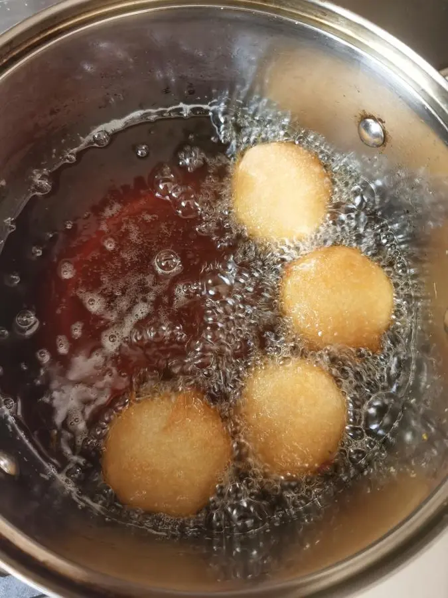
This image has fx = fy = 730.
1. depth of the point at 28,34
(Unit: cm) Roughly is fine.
35cm
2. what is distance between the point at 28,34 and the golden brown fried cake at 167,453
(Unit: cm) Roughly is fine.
21cm
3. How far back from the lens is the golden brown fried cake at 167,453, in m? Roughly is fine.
0.34m
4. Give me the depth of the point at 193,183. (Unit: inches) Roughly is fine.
16in
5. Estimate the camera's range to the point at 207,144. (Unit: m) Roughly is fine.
0.43m
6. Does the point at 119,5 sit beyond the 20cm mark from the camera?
Yes
